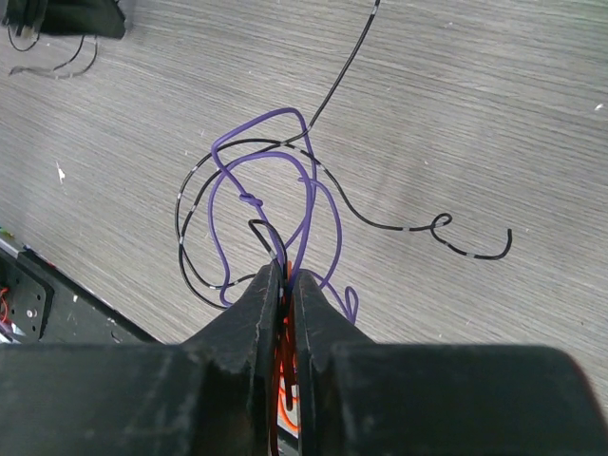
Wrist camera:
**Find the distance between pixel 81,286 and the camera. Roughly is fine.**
43 cm.

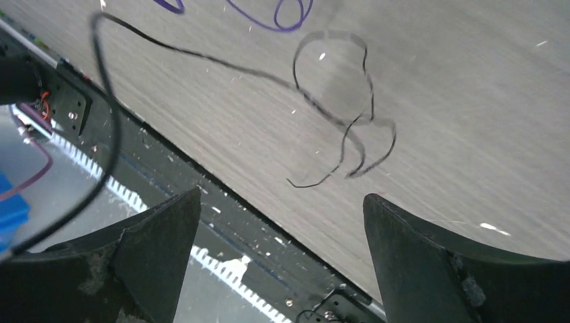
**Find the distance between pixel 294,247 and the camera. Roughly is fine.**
36 cm.

